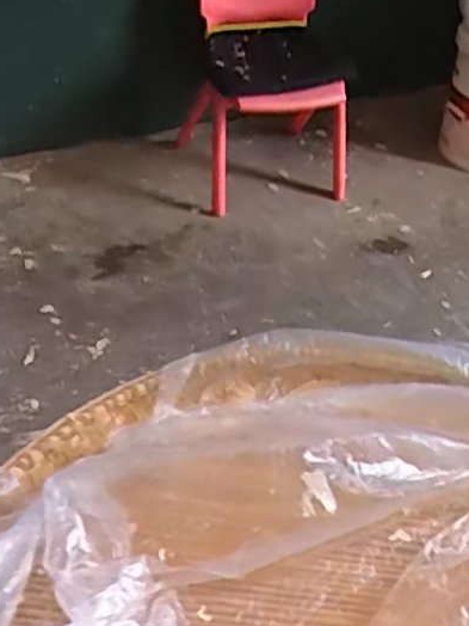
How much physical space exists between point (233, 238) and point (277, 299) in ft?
0.706

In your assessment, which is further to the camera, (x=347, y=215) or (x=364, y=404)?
(x=347, y=215)

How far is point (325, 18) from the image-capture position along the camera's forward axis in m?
1.654

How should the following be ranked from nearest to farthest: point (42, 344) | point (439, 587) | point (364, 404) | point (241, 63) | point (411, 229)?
point (439, 587), point (364, 404), point (42, 344), point (241, 63), point (411, 229)

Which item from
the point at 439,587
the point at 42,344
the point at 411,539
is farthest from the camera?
the point at 42,344

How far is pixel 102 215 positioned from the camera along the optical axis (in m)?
1.624

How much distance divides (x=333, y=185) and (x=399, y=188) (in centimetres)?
16.7

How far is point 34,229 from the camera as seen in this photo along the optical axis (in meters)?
1.578

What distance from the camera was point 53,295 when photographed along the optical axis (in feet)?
4.756

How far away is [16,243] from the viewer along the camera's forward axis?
152.5 cm

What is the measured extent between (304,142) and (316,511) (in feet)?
4.379

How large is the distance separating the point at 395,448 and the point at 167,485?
0.694 ft

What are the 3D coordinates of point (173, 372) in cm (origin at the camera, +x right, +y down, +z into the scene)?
(-6.4, 6.2, 77.9)

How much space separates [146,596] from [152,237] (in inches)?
43.24

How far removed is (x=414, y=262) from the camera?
1607mm

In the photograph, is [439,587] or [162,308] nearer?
[439,587]

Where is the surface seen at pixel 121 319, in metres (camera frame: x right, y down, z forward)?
(-0.218, 0.013, 1.423)

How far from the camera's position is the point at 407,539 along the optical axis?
681mm

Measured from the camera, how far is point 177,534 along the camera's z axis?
62.0 cm

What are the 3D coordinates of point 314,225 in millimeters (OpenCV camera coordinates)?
(177, -194, 1646)

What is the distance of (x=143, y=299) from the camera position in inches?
57.64

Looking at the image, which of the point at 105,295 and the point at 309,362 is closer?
the point at 309,362

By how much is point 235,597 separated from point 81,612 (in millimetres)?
147
